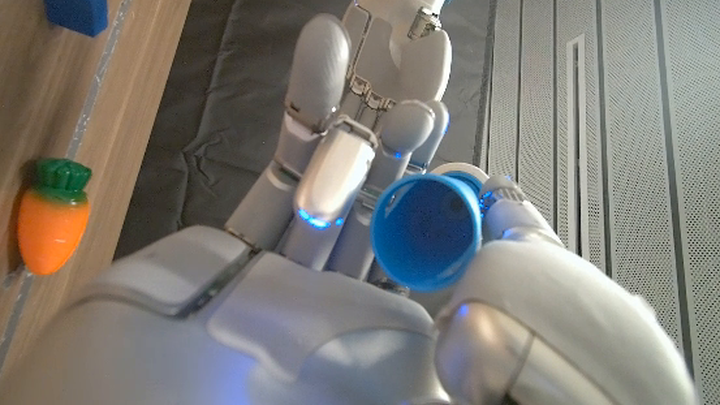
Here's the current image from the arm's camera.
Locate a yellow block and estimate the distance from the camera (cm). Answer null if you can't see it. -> null
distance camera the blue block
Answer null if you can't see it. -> It's about 19.5 centimeters away.
